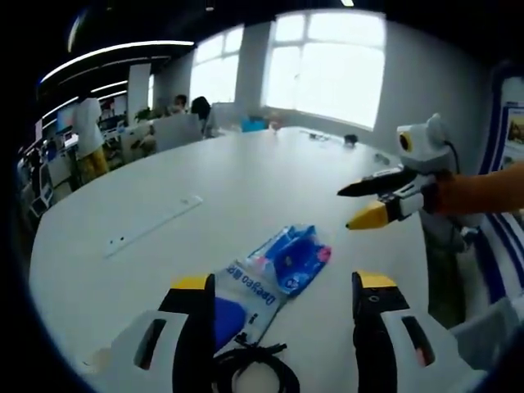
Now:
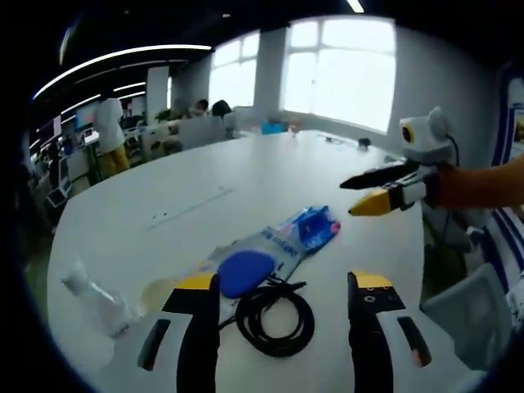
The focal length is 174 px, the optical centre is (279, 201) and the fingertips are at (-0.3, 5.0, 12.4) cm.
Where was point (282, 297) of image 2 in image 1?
[256, 362]
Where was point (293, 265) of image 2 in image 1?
[269, 317]
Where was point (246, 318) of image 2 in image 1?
[213, 383]
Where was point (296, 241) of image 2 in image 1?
[273, 281]
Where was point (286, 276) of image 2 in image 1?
[259, 334]
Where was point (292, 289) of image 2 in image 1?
[268, 352]
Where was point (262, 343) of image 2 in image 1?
out of view
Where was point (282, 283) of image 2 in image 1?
[255, 346]
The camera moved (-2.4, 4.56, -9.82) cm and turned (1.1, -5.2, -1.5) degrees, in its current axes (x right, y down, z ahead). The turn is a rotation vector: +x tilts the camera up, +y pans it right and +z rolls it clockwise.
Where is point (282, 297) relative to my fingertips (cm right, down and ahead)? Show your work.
Match in image 1: (256, 362)
Lens distortion: too large to triangulate
Depth ≈ 24.1 cm
Right of the camera ≈ 0.5 cm
Down from the camera ≈ 14.9 cm
From the fingertips = (right, down, depth) - fingertips = (0.5, 14.9, 24.1) - (-0.3, 5.0, 12.4) = (0.8, 9.9, 11.7) cm
Would closing now pinch that exact spot? no
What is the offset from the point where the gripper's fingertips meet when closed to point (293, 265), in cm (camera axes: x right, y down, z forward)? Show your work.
Match in image 1: (269, 317)
Lens distortion: too large to triangulate
Depth ≈ 29.6 cm
Right of the camera ≈ 2.6 cm
Down from the camera ≈ 11.4 cm
From the fingertips = (right, down, depth) - fingertips = (2.6, 11.4, 29.6) - (-0.3, 5.0, 12.4) = (2.9, 6.4, 17.2) cm
Would closing now pinch that exact spot? no
